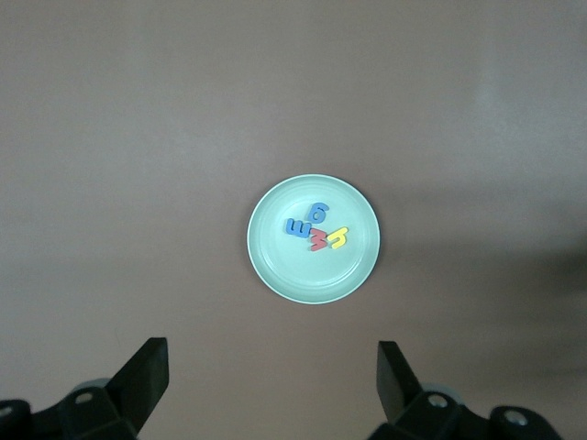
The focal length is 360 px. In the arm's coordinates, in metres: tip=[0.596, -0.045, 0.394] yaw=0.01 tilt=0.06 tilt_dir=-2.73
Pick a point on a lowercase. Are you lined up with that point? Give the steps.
Lowercase: at (315, 233)
Where the gripper would land: (303, 235)
Error right in the image: about 0.018 m
Error up in the image: about 0.003 m
Image right, in the arm's axes = (cos(yaw), sin(yaw)) = (cos(0.01), sin(0.01)) = (1.000, 0.010)
Image up, in the arm's axes = (-sin(yaw), cos(yaw)) = (-0.010, 1.000)
Move = error right * image right + error up * image up = 0.018 * (1.000, 0.010) + 0.003 * (-0.010, 1.000) = (0.018, 0.003) m
Goal = tip + move = (0.596, -0.045) + (0.018, 0.003) = (0.614, -0.042) m
Length of the move = sqrt(0.018^2 + 0.003^2) = 0.018 m
Lined up (within 0.02 m)? 0.018 < 0.02, so yes
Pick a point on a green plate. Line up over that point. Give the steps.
Green plate: at (274, 266)
Where the gripper would land: (303, 235)
Error right in the image: about -0.047 m
Error up in the image: about -0.050 m
Image right, in the arm's axes = (cos(yaw), sin(yaw)) = (cos(0.01), sin(0.01)) = (1.000, 0.010)
Image up, in the arm's axes = (-sin(yaw), cos(yaw)) = (-0.010, 1.000)
Move = error right * image right + error up * image up = -0.047 * (1.000, 0.010) + (-0.050) * (-0.010, 1.000) = (-0.046, -0.050) m
Goal = tip + move = (0.596, -0.045) + (-0.046, -0.050) = (0.550, -0.095) m
Length of the move = sqrt((-0.046)^2 + (-0.050)^2) = 0.068 m
Lined up before the move (within 0.02 m)? 0.068 >= 0.02, so no
